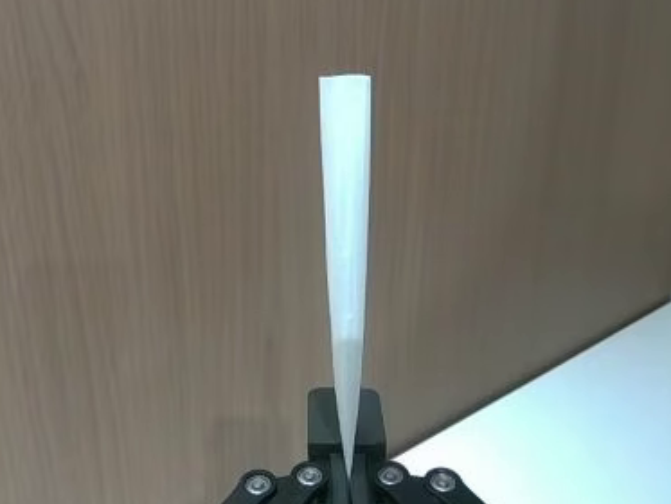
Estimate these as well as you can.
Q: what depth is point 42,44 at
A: 29.2 centimeters
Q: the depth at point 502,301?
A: 58.4 centimeters
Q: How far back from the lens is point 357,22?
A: 40.1 centimeters
